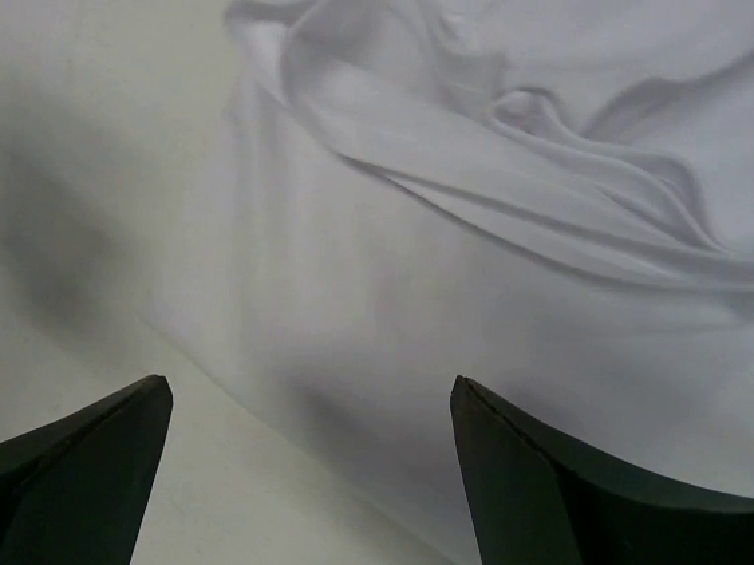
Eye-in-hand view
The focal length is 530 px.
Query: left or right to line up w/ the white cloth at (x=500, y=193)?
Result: right
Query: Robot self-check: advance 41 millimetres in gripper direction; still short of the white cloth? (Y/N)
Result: Y
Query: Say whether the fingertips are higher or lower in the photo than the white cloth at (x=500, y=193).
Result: lower
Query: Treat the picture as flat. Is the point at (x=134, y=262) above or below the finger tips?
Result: above
